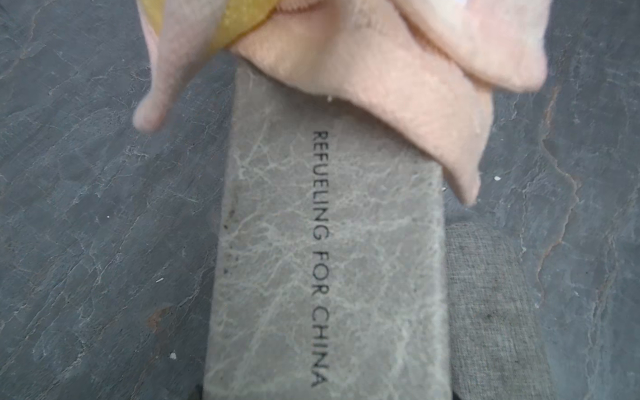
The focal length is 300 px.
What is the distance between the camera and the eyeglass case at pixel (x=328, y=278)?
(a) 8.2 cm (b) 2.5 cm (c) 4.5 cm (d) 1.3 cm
(a)
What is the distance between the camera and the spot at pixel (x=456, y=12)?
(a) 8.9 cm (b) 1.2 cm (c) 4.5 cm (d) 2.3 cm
(a)
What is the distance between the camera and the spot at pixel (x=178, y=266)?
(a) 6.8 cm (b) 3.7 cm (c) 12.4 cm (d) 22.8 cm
(d)
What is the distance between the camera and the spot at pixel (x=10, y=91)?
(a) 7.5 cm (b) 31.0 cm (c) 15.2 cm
(b)
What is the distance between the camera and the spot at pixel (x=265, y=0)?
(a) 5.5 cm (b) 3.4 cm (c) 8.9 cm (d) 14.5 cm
(c)
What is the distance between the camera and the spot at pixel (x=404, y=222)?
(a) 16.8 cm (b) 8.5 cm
(b)
